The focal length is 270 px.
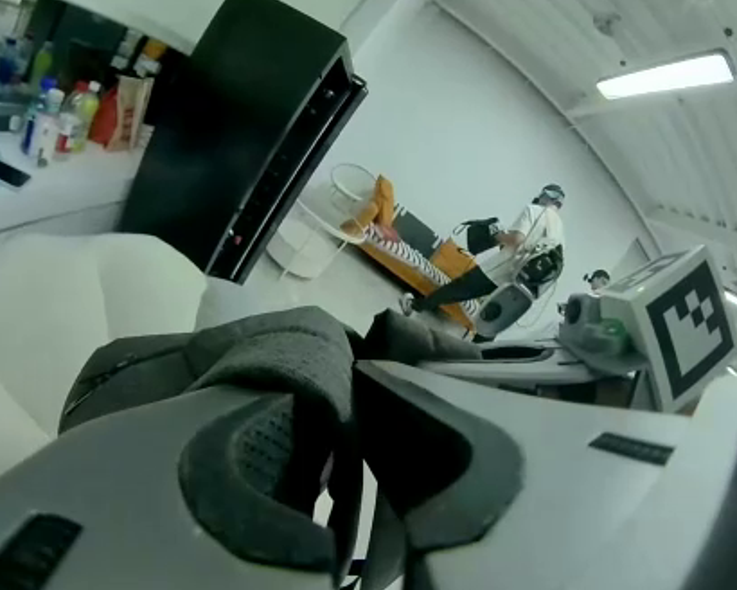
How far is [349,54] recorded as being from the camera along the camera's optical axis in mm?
521

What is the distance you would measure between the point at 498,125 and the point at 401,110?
1081 millimetres

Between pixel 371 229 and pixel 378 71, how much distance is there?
5.495 feet

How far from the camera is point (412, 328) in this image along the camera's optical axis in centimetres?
18.5

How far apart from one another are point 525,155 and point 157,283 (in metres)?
3.364

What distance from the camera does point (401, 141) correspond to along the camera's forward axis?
2491 millimetres

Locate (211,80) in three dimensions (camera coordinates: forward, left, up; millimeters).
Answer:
(460, 388, 514)

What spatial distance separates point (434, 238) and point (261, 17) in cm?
272.6

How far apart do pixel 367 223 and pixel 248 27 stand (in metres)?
1.996

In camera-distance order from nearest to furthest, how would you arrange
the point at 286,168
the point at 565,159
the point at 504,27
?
the point at 286,168 < the point at 504,27 < the point at 565,159

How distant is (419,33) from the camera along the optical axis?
76.79 inches

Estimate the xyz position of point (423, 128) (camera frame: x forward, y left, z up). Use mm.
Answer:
(2430, -608, 1685)

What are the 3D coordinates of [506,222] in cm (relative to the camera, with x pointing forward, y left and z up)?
(287.7, -158.9, 77.0)

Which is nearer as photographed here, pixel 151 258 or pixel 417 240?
pixel 151 258

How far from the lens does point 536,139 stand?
96.46 inches

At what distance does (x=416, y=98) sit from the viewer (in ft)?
7.486

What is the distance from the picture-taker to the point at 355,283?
2.134 metres

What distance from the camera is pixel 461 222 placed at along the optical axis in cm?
288.9

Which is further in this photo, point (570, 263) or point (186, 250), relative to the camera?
point (570, 263)

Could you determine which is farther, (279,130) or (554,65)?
(554,65)

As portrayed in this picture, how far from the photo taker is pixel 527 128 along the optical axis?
2400 millimetres

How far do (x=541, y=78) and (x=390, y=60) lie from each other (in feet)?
5.559

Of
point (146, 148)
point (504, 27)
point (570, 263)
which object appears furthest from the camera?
point (570, 263)
